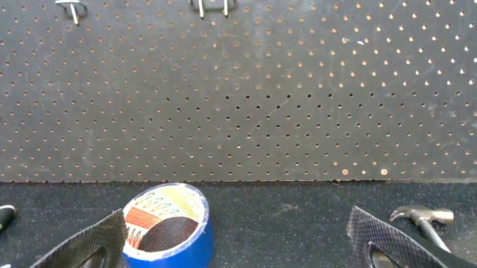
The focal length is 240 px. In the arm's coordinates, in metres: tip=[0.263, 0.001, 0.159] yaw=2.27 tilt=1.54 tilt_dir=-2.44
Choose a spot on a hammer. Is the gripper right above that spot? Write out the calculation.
Hammer: pixel (423, 218)
Spot straight below the gripper: below the image
Offset right in the image ≈ 0.192 m
Offset up in the image ≈ 0.114 m
Image right, in the arm's axes = (cos(yaw), sin(yaw)) = (cos(2.27), sin(2.27)) = (-0.644, 0.765)
Image up, in the arm's axes = (-sin(yaw), cos(yaw)) = (-0.765, -0.644)
Move = offset right × image right + offset up × image up = 0.192 × (-0.644, 0.765) + 0.114 × (-0.765, -0.644) = (-0.211, 0.073) m
Goal = tip + move = (0.263, 0.001) + (-0.211, 0.073) = (0.052, 0.074) m
Length of the move = √((-0.211)² + 0.073²) = 0.223 m
Lined up (within 0.02 m)? 0.223 ≥ 0.02, so no
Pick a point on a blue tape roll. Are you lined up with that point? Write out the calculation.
Blue tape roll: pixel (168, 222)
Spot straight below the gripper: below the image
Offset right in the image ≈ -0.087 m
Offset up in the image ≈ 0.119 m
Image right, in the arm's axes = (cos(yaw), sin(yaw)) = (cos(2.27), sin(2.27)) = (-0.644, 0.765)
Image up, in the arm's axes = (-sin(yaw), cos(yaw)) = (-0.765, -0.644)
Move = offset right × image right + offset up × image up = -0.087 × (-0.644, 0.765) + 0.119 × (-0.765, -0.644) = (-0.035, -0.143) m
Goal = tip + move = (0.263, 0.001) + (-0.035, -0.143) = (0.228, -0.142) m
Length of the move = √((-0.035)² + (-0.143)²) = 0.147 m
Lined up (within 0.02 m)? 0.147 ≥ 0.02, so no
